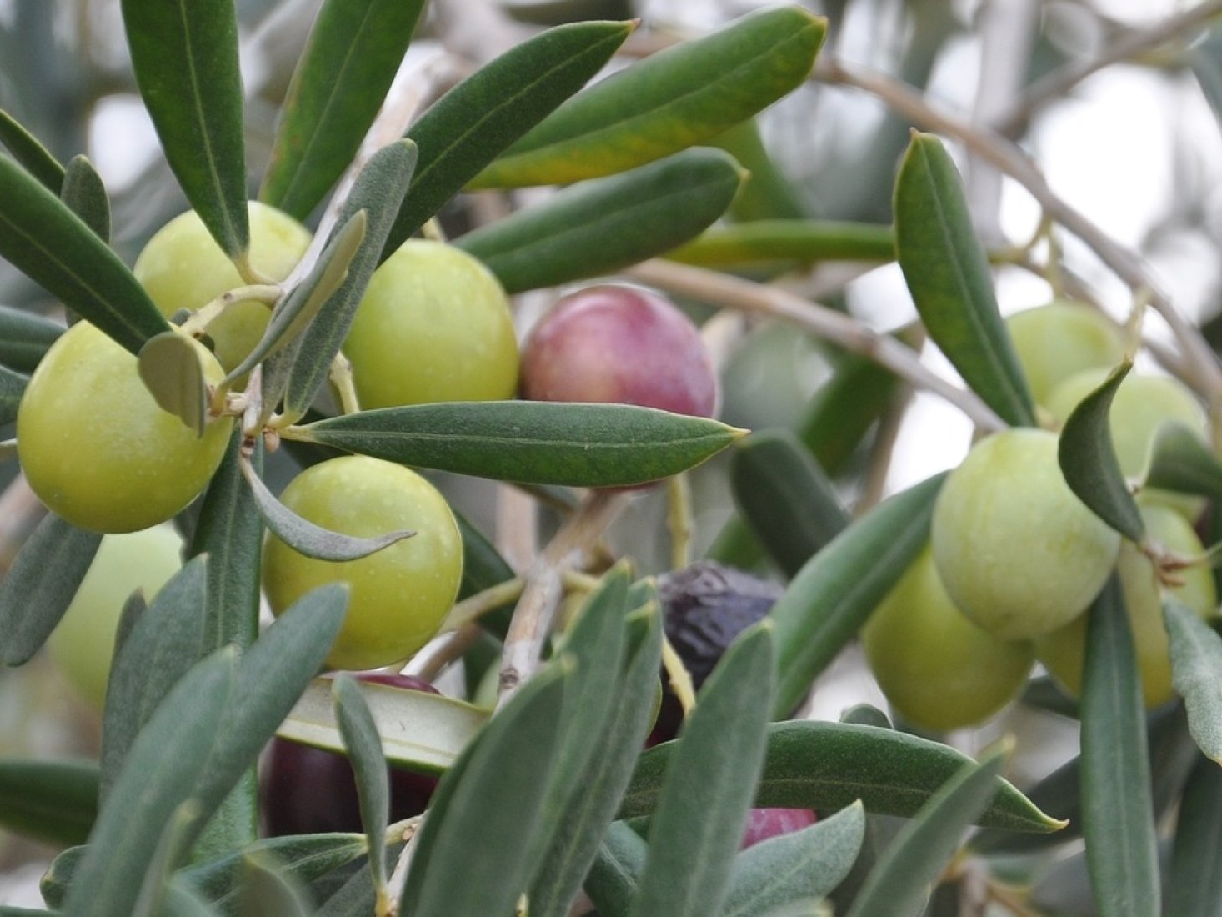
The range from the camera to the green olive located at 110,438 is 0.255 m.
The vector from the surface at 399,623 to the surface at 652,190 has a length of 0.082 m.
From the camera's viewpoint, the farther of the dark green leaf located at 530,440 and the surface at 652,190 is the surface at 652,190.
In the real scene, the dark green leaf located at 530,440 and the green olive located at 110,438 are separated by 0.043 m, point to point.
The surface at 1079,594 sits 0.321 m from the camera.
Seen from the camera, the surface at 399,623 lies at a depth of 0.280 m.
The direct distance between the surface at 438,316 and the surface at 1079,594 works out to 0.086 m.
